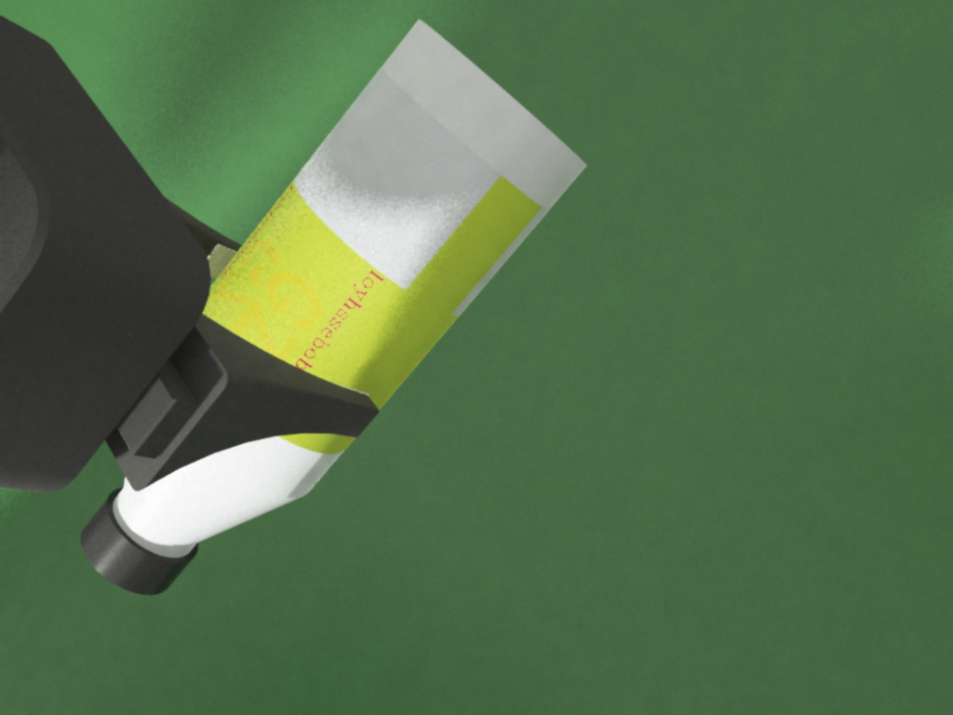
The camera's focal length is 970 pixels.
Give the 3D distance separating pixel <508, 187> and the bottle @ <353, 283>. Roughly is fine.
~4 centimetres

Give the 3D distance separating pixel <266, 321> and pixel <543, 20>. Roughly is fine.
~139 centimetres

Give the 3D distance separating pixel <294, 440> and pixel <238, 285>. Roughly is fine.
~4 centimetres

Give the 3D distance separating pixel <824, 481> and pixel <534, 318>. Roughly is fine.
~45 centimetres

